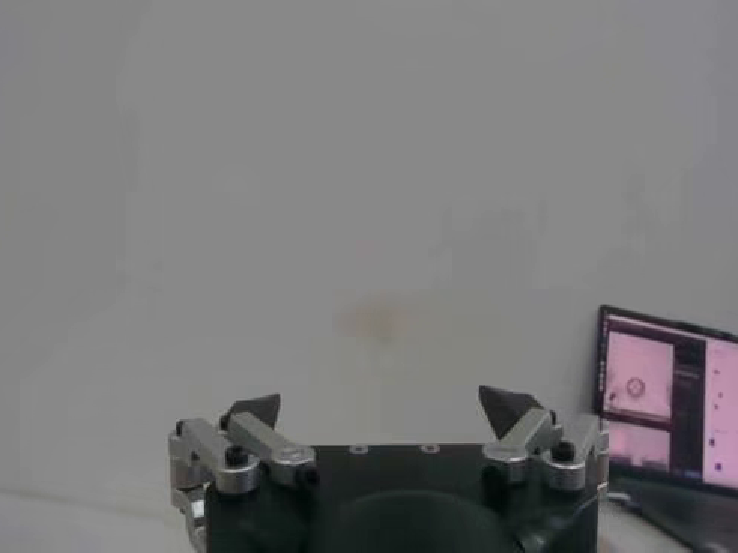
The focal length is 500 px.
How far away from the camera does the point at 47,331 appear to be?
644 mm

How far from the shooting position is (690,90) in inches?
32.76

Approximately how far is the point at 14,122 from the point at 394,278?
1.874 ft

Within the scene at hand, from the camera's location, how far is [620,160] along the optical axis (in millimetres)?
800

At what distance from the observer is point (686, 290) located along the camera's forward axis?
2.673 feet

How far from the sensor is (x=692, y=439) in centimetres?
75.2

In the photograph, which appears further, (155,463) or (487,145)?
(487,145)

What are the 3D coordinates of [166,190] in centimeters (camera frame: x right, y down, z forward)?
(-28.0, -11.9, 67.9)

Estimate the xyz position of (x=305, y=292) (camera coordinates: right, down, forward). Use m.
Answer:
(-0.089, 0.022, 0.695)

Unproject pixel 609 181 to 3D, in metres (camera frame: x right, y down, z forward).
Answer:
(0.382, -0.152, 0.794)

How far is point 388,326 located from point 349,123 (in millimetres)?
297

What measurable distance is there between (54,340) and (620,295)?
83.1 cm

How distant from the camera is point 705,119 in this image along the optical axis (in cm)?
83.6

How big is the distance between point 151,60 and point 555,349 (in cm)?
72.8

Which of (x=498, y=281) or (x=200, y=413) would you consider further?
(x=498, y=281)

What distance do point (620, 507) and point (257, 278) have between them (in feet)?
1.781

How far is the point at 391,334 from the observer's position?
714mm

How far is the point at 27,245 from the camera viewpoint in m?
0.655

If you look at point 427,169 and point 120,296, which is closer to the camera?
point 120,296

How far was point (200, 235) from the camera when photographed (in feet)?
2.219

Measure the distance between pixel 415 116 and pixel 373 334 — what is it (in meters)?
0.325
